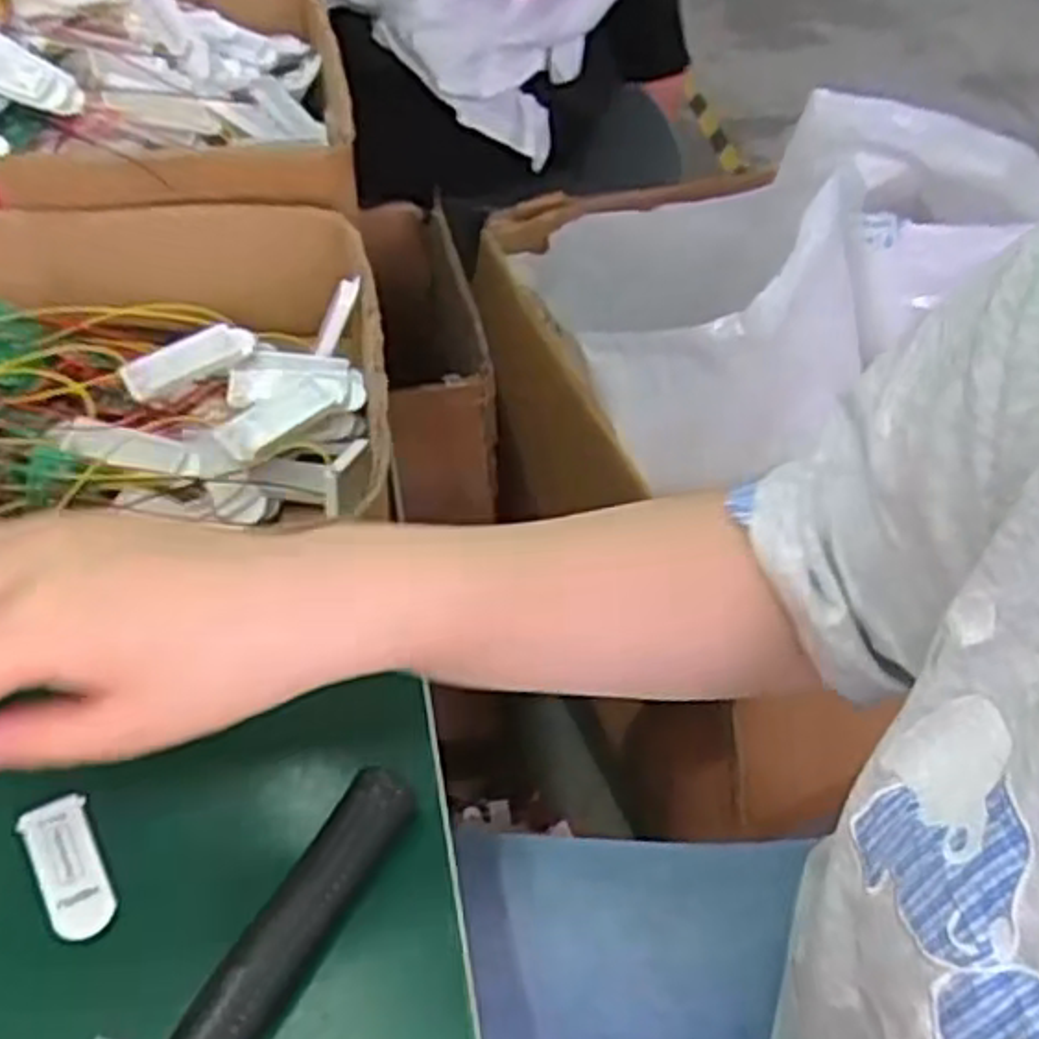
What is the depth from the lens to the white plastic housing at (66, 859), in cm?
36.8
